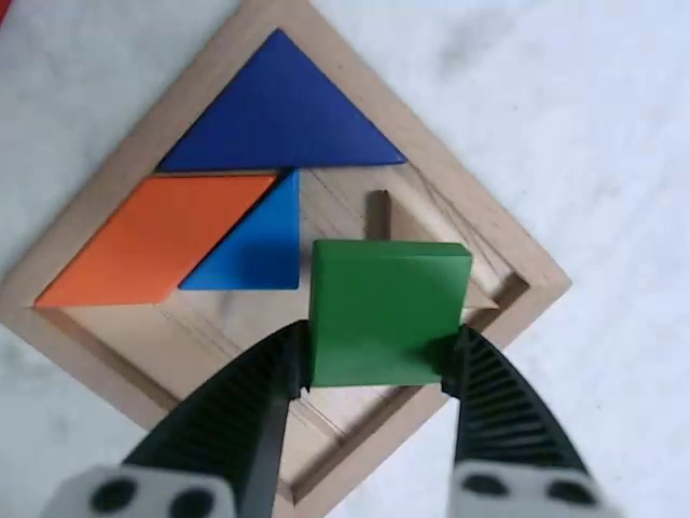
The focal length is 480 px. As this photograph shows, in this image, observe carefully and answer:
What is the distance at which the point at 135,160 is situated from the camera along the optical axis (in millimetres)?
134

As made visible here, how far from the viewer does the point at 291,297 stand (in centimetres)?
14.9

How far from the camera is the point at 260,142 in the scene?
13.3cm

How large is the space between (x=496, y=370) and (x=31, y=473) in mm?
153

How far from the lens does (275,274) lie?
0.142 meters

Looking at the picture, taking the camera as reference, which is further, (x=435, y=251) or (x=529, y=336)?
(x=529, y=336)

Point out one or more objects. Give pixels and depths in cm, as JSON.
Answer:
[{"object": "green square", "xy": [388, 308], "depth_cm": 11.8}, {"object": "wooden tray", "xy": [518, 275], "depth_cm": 15.4}]

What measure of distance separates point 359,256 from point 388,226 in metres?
0.035

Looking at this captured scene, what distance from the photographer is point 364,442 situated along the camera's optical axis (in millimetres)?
162

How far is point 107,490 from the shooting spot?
7.2cm

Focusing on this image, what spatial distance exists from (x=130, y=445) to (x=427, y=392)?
0.322 feet

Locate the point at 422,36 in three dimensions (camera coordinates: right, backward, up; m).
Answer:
(0.019, -0.133, 0.061)

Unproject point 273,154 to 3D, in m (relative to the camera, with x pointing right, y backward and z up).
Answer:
(-0.022, -0.133, 0.029)

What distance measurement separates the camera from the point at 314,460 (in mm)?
165

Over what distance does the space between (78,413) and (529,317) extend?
0.147 m

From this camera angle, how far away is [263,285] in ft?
0.467

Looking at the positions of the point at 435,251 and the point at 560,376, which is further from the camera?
the point at 560,376
